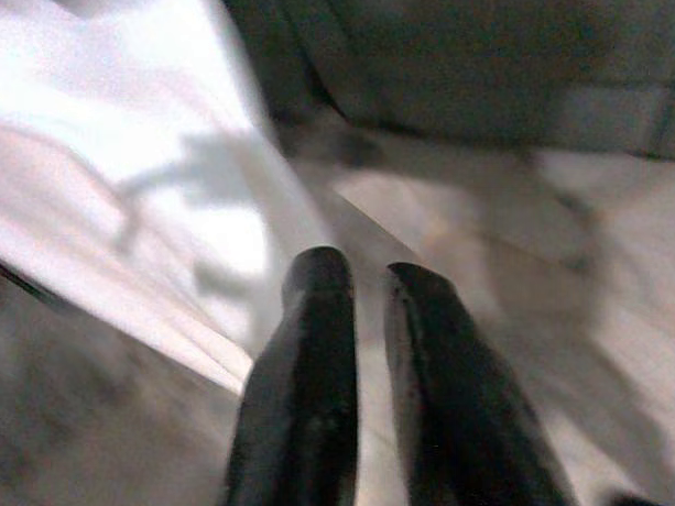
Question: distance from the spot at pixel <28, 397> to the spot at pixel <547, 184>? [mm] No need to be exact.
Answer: 1224 mm

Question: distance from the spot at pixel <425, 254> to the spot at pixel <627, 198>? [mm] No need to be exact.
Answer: 410 mm

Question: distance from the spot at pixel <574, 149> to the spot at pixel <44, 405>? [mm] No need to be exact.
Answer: 1263 mm

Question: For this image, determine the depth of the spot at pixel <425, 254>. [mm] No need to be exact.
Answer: 886 mm

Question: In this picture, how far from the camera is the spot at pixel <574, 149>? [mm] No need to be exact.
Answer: 920 mm

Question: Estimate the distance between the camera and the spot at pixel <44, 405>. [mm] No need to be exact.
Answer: 957 mm

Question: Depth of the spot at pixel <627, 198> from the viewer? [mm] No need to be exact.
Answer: 864 mm

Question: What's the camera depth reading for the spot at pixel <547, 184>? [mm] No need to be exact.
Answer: 911 mm

